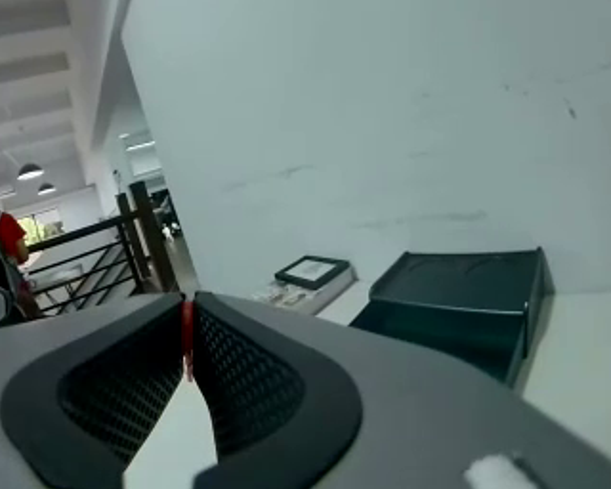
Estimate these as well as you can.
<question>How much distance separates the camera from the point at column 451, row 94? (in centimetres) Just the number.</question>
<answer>41.2</answer>
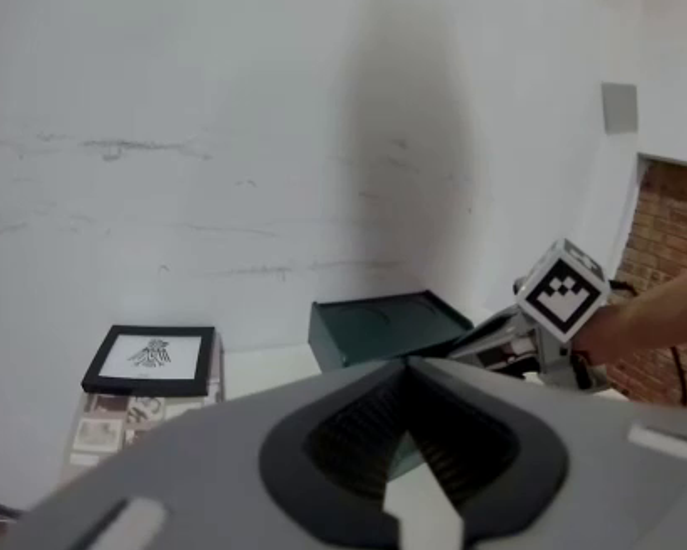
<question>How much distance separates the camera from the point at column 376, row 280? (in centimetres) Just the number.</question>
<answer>44.3</answer>
